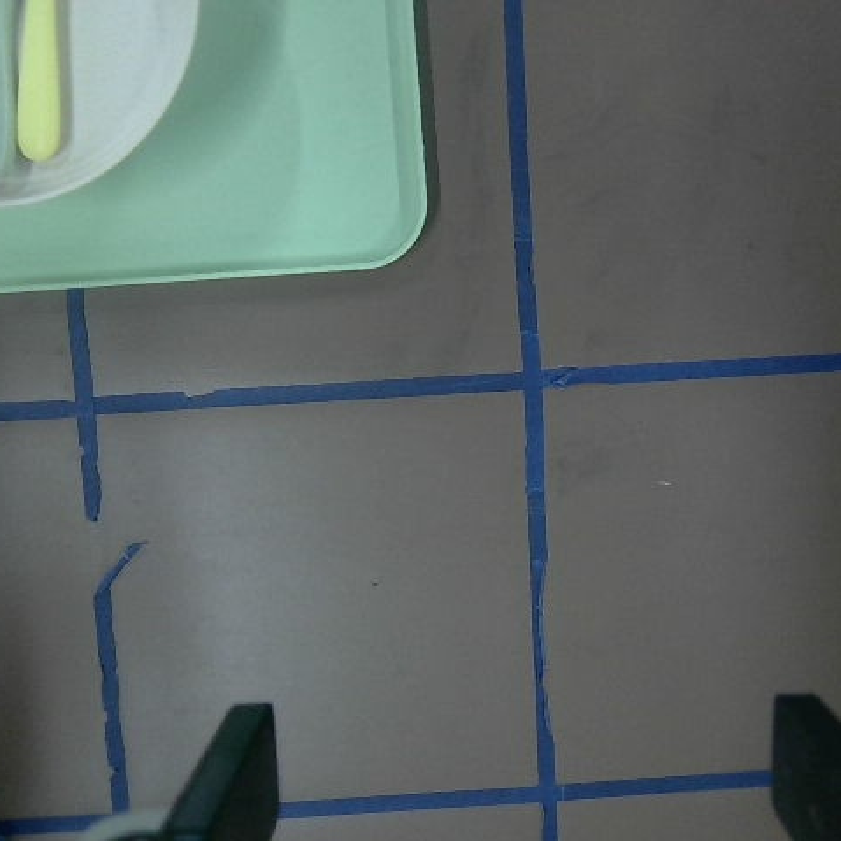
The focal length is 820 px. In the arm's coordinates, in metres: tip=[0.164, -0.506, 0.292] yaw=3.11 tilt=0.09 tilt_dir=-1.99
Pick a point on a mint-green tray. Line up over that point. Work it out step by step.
Mint-green tray: pixel (281, 165)
Spot straight below the gripper: (467, 516)
Gap right in the picture ≈ -0.095 m
Gap up in the picture ≈ 0.191 m
Picture right, in the arm's axes = (cos(yaw), sin(yaw)) = (cos(3.11), sin(3.11)) = (-1.000, 0.032)
Picture up, in the arm's axes = (-sin(yaw), cos(yaw)) = (-0.032, -1.000)
Move = gap right × picture right + gap up × picture up = -0.095 × (-1.000, 0.032) + 0.191 × (-0.032, -1.000) = (0.089, -0.194) m
Target = tip + move = (0.164, -0.506) + (0.089, -0.194) = (0.253, -0.700) m
Length of the move = √(0.089² + (-0.194)²) = 0.213 m
Lined up already (within 0.02 m)? 0.213 ≥ 0.02, so no
